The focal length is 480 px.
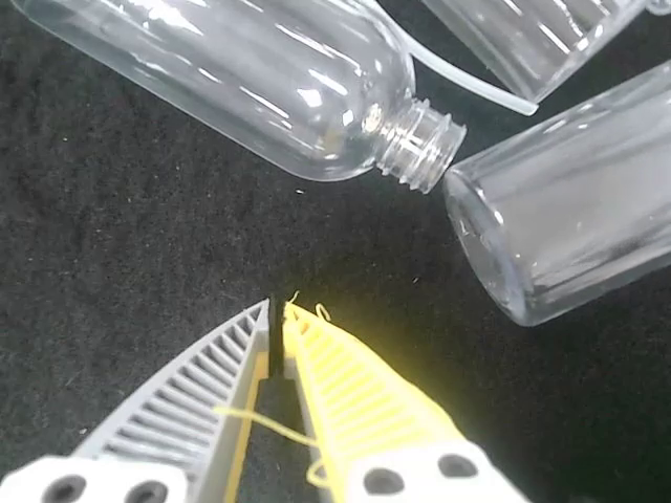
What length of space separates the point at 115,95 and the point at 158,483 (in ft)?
0.418

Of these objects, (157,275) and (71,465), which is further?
(157,275)

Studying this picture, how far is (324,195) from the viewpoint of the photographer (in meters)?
0.151

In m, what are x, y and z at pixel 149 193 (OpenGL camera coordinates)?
(-0.056, 0.017, -0.154)

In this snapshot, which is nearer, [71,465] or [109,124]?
[71,465]

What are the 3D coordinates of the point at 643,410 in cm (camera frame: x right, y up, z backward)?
(9.6, -5.0, -14.2)

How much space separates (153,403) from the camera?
95 mm

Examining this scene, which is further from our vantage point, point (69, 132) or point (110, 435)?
point (69, 132)

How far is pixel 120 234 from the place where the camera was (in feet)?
0.505

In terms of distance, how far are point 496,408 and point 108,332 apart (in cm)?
12.3

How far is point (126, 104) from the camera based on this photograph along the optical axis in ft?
0.513

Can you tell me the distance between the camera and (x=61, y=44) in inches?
6.25

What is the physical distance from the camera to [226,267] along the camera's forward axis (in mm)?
151

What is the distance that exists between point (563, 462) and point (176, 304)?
0.127 metres

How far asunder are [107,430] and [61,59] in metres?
0.128

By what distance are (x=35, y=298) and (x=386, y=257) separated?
11.3 centimetres

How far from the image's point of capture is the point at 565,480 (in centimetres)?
14.2

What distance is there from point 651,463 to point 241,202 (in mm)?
148

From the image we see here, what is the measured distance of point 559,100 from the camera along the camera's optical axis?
0.147m

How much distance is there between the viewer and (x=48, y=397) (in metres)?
0.151

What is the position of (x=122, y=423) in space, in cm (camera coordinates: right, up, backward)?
(-3.8, -3.4, -9.0)
